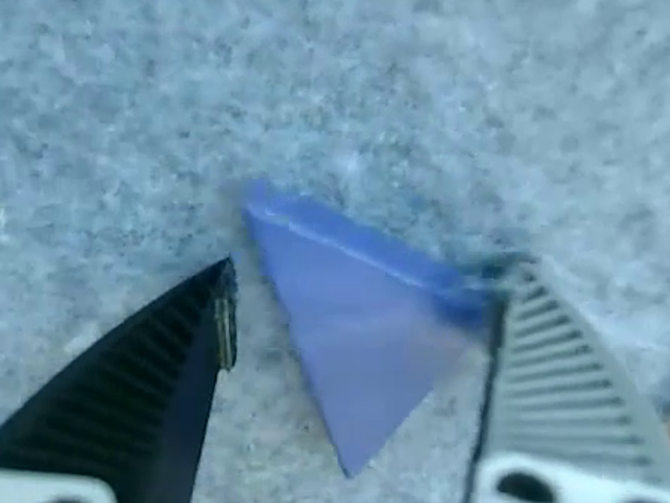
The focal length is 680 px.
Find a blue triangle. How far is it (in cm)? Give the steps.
Pixel: (363, 345)
Opposite edges: (289, 332), (455, 265)
Span in pixels = √((455 - 289)² + (332 - 265)²) = 179 px
True span ≈ 3.0 cm
Distance from the camera = focal length × true span / span in pixels = 680 × 3.0 / 179 = 11.4 cm
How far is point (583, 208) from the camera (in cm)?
10.8
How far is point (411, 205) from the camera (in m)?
0.108
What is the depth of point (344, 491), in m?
0.141
